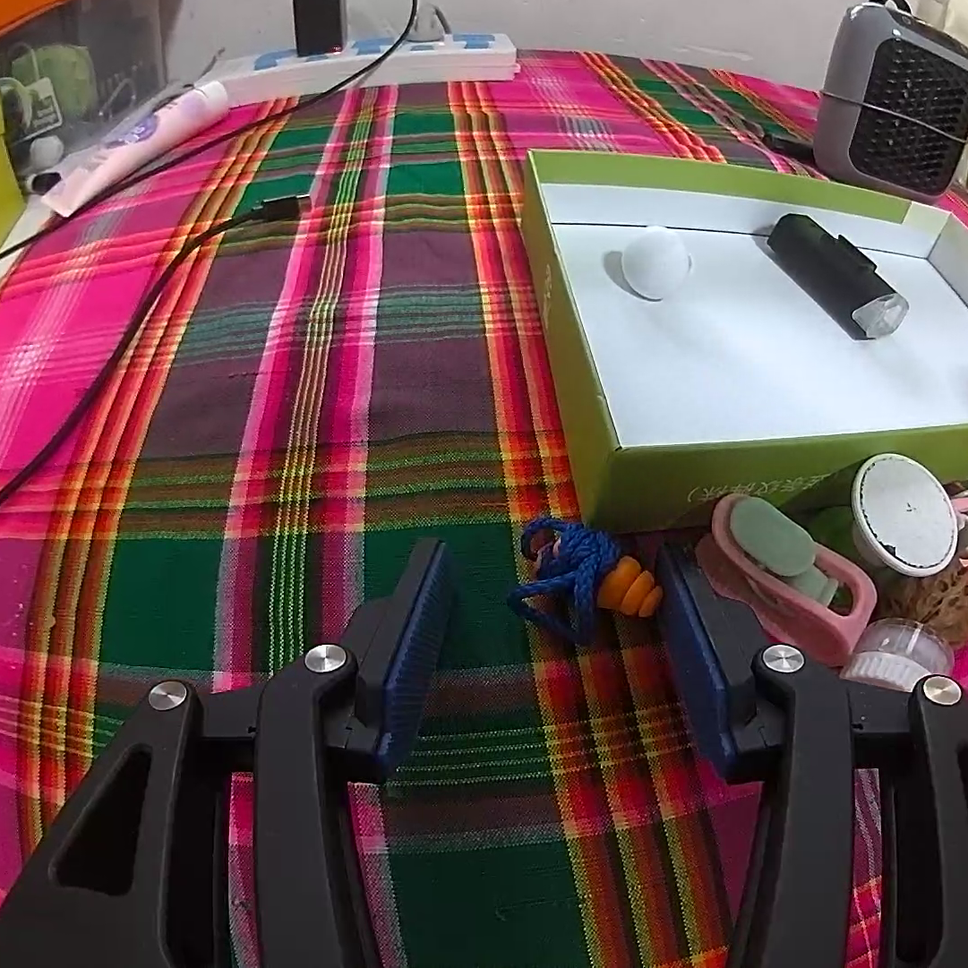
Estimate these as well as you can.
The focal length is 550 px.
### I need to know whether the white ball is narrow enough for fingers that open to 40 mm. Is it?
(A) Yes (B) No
(A)

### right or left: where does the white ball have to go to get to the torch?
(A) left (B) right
(B)

